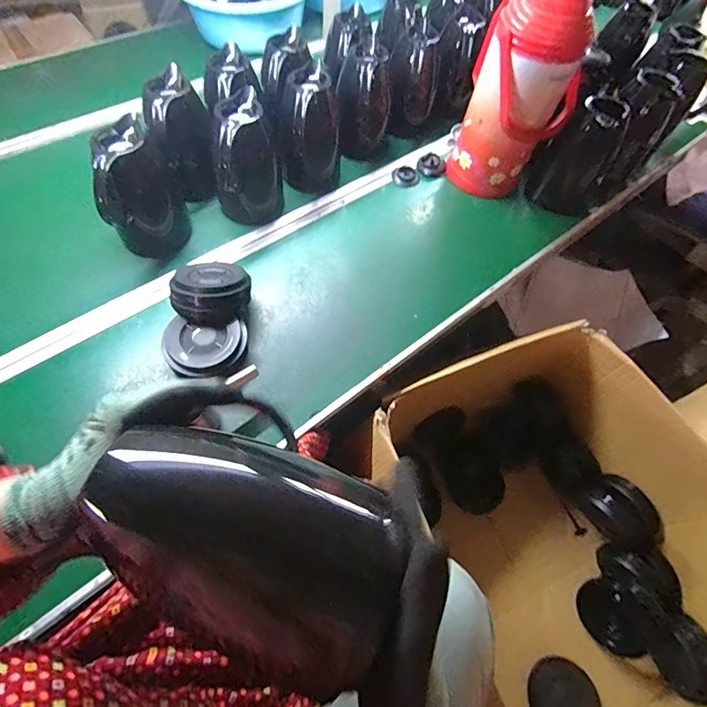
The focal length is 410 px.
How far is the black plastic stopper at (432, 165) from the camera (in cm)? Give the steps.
Endpoints: (416, 165), (445, 165)
True size ≈ 6.4 cm
Size in pixels = 445 - 416 = 29 px
Distance from the camera = focal length · true size / size in pixels = 410 · 6.4 / 29 = 90.5 cm
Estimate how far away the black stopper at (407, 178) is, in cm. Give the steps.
Endpoints: (391, 176), (420, 176)
True size ≈ 6.3 cm
Size in pixels = 420 - 391 = 29 px
Distance from the camera = focal length · true size / size in pixels = 410 · 6.3 / 29 = 89.1 cm
